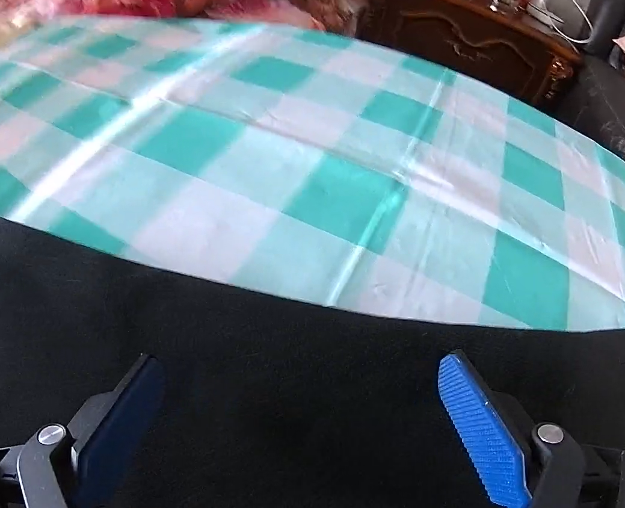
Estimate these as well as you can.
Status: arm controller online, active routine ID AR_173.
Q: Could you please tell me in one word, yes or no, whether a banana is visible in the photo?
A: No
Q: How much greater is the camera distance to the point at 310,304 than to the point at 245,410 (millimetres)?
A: around 27 mm
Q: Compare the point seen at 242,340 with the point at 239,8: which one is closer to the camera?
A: the point seen at 242,340
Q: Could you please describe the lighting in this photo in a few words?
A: Bright, with glare on shiny surfaces.
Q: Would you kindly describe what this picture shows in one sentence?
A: Two gripper fingers with blue pads are held over black material, with a shiny teal and white checked covering beyond it and carved dark wooden furniture in the background.
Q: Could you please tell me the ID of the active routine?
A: The active routine ID is AR_173.
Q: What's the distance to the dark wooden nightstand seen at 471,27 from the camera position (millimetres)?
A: around 690 mm
